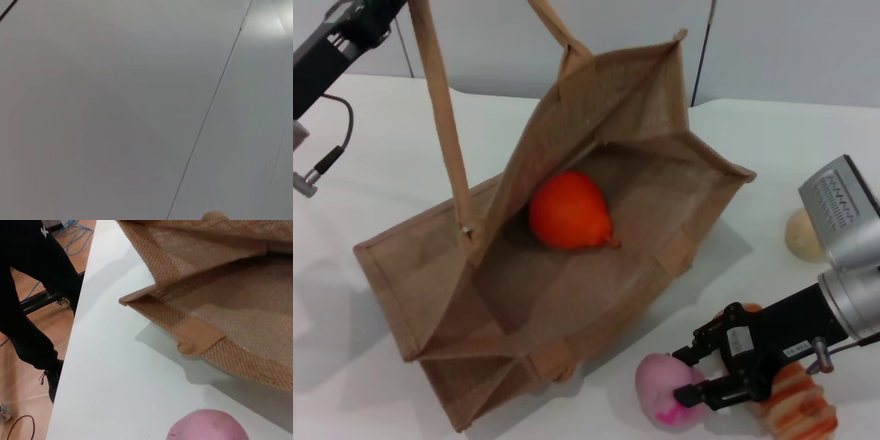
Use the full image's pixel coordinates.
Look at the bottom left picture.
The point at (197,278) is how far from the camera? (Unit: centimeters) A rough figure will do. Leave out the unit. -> 29
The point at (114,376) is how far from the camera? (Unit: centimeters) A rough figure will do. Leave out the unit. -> 28
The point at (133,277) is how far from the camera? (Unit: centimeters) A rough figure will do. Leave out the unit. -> 39
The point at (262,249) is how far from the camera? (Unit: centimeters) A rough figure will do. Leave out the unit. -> 29
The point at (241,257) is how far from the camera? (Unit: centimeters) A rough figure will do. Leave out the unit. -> 28
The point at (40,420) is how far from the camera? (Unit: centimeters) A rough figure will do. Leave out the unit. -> 124
